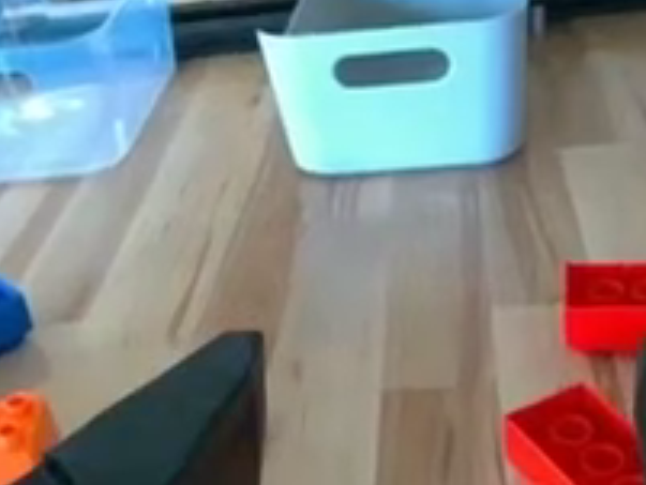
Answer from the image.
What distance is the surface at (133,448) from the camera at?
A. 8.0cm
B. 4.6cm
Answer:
A
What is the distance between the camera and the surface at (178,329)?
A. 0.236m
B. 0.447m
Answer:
B
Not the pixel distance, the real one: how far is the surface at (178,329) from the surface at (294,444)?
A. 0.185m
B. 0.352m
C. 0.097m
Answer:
C
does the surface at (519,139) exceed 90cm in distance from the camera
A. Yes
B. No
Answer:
B
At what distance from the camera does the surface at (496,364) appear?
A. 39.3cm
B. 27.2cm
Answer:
A
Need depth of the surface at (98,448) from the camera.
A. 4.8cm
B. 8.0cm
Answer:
B
